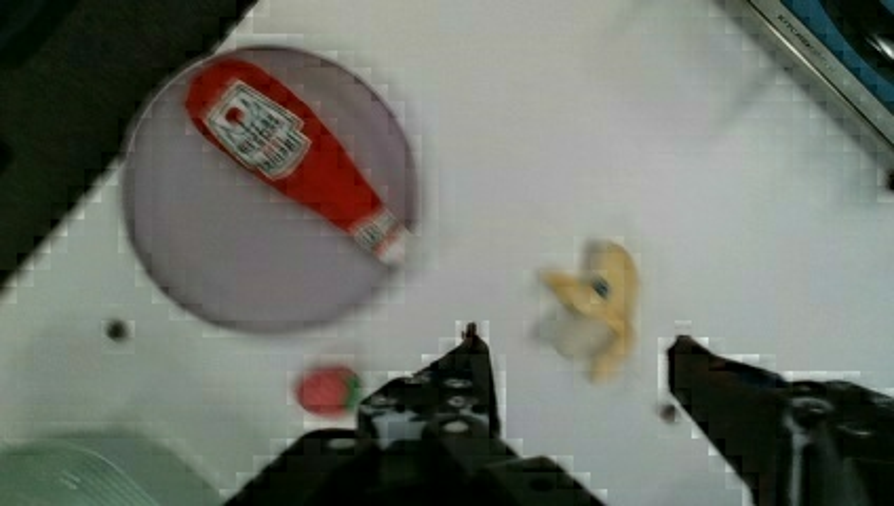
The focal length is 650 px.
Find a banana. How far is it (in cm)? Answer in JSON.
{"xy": [597, 306], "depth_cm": 57.8}
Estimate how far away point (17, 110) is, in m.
1.252
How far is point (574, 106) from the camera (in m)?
0.587
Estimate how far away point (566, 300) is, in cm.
57.9
